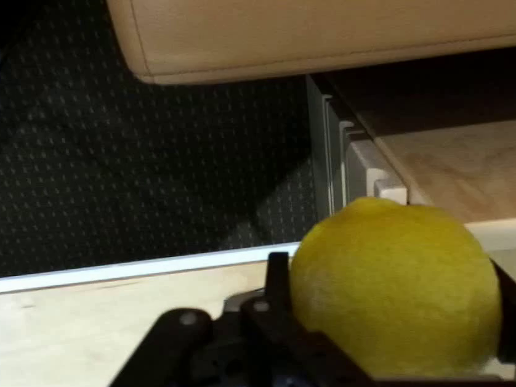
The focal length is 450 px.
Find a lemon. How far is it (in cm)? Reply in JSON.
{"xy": [395, 283], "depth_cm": 12.8}
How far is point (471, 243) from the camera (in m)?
0.142
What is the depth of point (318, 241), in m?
0.144
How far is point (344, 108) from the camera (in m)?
0.518
